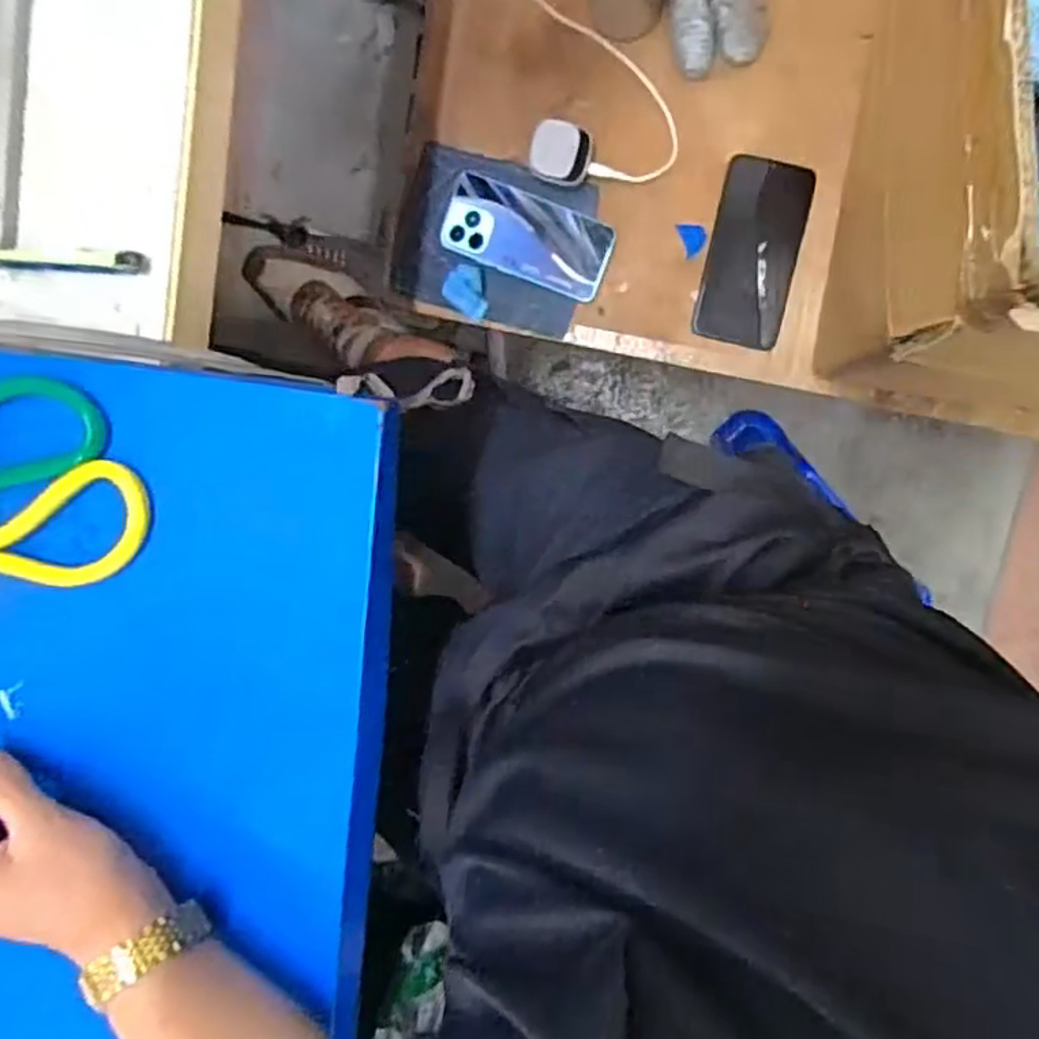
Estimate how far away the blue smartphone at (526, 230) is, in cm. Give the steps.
Opposite edges: (446, 207), (607, 268)
Physical span across the view ~ 17.3 cm
Span in the image = sqrt((607 - 446)**2 + (268 - 207)**2) = 172 px
Focal length ~ 790 px
Distance from the camera = focal length * physical span / span in the image = 790 * 17.3 / 172 = 79.5 cm
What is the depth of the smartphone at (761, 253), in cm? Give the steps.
Opposite edges: (774, 159), (729, 343)
Physical span across the view ~ 19.0 cm
Span in the image = sqrt((774 - 729)**2 + (343 - 159)**2) = 189 px
Distance from the camera = focal length * physical span / span in the image = 790 * 19.0 / 189 = 79.4 cm
